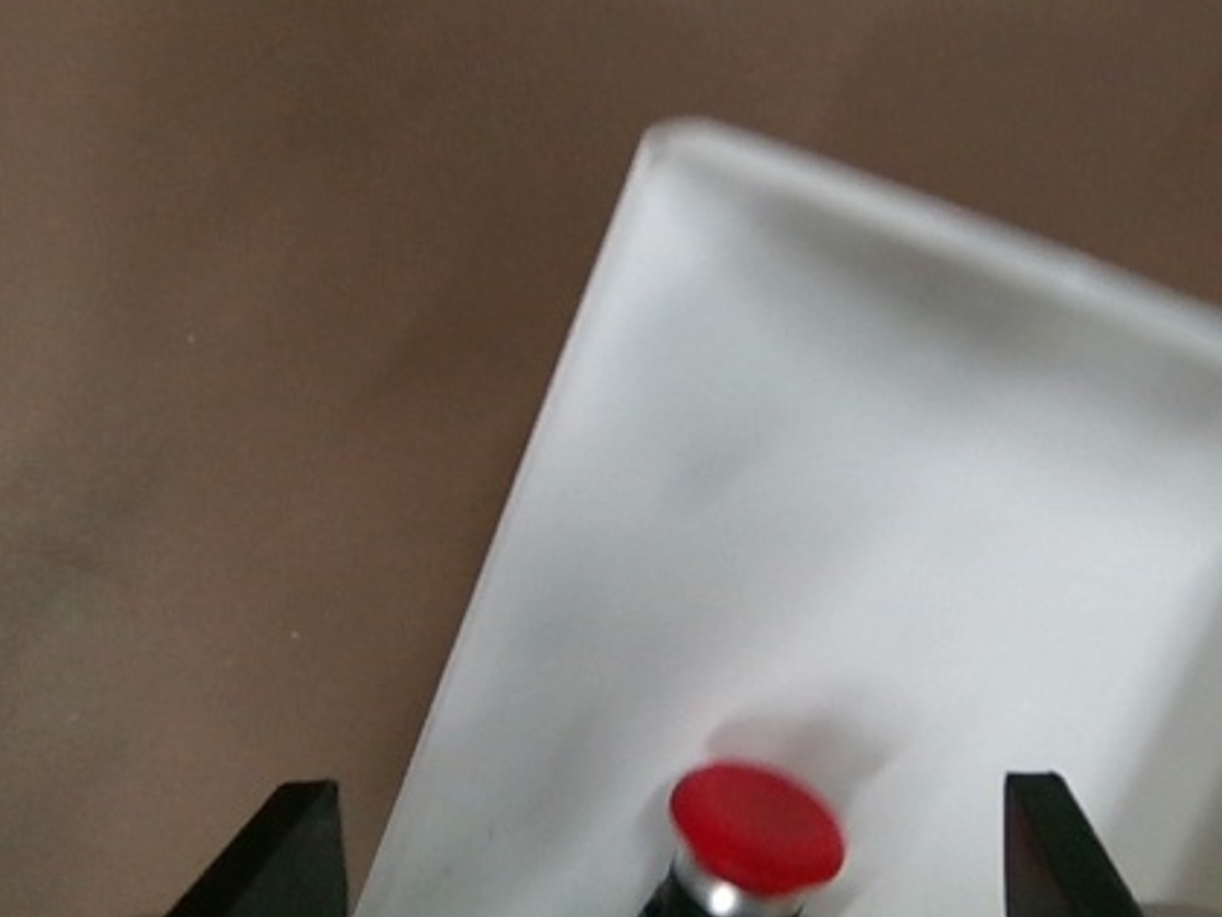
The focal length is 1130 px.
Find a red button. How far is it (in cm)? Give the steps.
Pixel: (757, 831)
Edge pixels: (675, 789), (836, 869)
Size in pixels = sqrt((836 - 675)^2 + (869 - 789)^2) = 180 px
True size: about 4.6 cm
Depth = focal length * true size / size in pixels = 1130 * 4.6 / 180 = 28.9 cm
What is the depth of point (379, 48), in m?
0.361
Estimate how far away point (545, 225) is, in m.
0.378
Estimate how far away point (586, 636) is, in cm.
29.4
